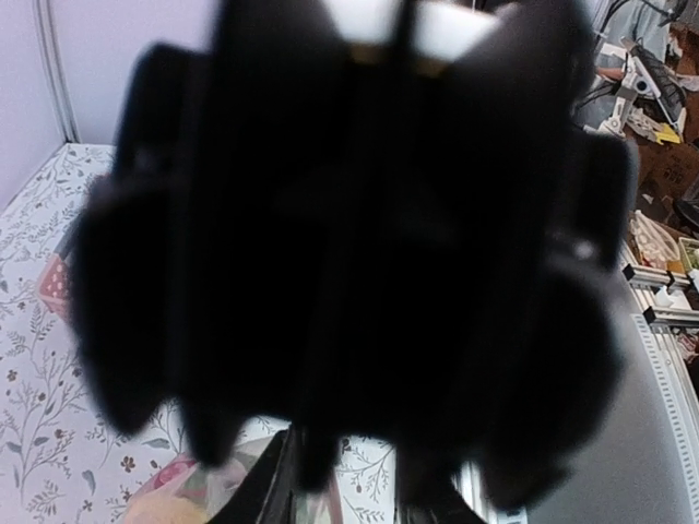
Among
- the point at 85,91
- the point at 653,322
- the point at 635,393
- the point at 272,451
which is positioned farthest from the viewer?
the point at 85,91

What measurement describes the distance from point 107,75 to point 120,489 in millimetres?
708

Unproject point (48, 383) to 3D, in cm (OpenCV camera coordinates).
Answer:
(-35.1, 15.0, 32.5)

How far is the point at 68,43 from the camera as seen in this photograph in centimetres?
51.6

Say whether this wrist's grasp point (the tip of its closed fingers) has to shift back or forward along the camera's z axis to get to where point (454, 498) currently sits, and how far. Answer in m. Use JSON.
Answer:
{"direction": "back", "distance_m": 0.033}

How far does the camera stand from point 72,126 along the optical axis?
2.108 ft

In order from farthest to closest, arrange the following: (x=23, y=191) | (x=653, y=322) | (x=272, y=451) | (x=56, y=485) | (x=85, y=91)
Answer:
(x=85, y=91) → (x=653, y=322) → (x=23, y=191) → (x=56, y=485) → (x=272, y=451)

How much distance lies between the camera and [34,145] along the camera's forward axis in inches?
21.74

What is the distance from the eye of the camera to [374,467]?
34.5 cm

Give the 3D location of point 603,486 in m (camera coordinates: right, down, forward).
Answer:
(0.335, 0.298, 0.340)

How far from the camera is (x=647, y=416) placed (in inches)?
16.32

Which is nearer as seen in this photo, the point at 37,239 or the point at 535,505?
the point at 535,505

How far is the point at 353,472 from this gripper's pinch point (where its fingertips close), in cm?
29.8

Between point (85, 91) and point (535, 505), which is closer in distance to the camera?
point (535, 505)

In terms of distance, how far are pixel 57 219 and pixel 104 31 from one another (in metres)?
0.37

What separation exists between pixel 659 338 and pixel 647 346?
61 mm

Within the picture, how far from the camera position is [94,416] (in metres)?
0.32

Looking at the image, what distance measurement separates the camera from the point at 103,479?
0.28 m

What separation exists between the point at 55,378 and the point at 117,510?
0.572 feet

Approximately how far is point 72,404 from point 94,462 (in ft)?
0.24

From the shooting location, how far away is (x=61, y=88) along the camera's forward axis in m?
0.58

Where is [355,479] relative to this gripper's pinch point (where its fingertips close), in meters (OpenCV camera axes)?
(0.009, 0.175, 0.240)

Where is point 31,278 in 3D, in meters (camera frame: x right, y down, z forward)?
(-0.458, 0.032, 0.408)

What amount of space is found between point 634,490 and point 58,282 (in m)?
0.79

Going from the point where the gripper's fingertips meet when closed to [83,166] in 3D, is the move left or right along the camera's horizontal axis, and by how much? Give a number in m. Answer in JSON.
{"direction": "left", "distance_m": 0.510}

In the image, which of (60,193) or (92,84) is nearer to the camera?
(60,193)

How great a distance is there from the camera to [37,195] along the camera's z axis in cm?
51.6
